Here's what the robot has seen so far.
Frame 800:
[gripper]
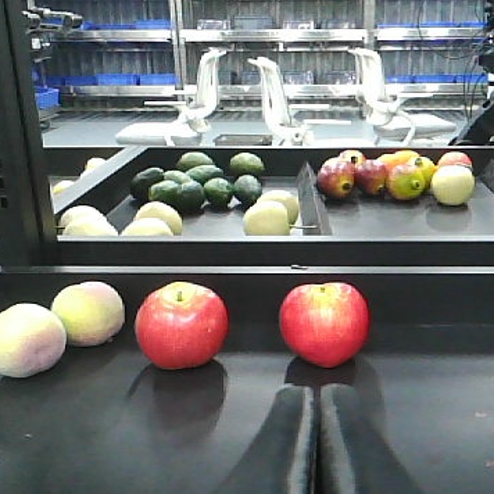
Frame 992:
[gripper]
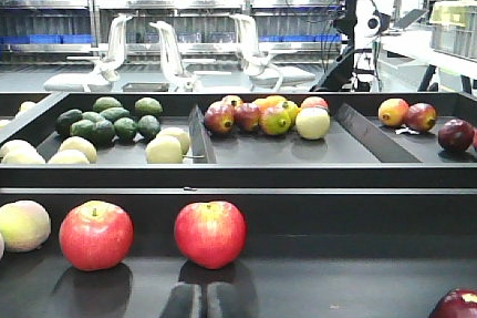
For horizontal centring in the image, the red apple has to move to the right.
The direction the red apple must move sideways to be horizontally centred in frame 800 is left.
